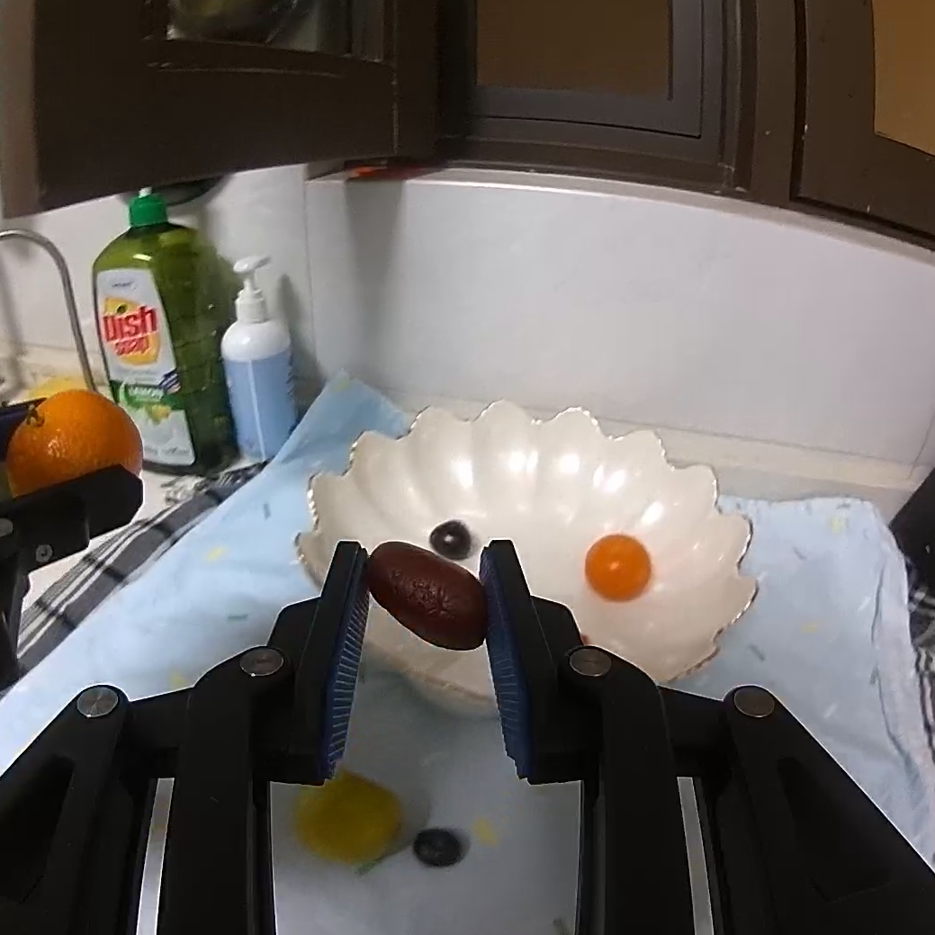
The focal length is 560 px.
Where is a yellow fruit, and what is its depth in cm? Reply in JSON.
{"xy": [349, 814], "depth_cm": 18.2}
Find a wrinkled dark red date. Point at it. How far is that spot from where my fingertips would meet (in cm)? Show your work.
Where the fingertips would meet: pixel (428, 561), depth ≈ 12.9 cm
Wrinkled dark red date: pixel (427, 594), depth ≈ 10.8 cm
Ahead = object depth - fingertip depth = 10.8 - 12.9 = -2.1 cm
Right of the fingertips ≈ 0.0 cm
Down from the fingertips ≈ 0.1 cm
Straight-line distance = sqrt(ahead^2 + right^2 + down^2) = sqrt((-2.1)^2 + 0.0^2 + 0.1^2) = 2.1 cm
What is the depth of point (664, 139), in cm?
45.6
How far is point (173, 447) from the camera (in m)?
0.46
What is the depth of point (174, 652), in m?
0.29
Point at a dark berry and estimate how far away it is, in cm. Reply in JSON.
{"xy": [450, 535], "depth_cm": 36.9}
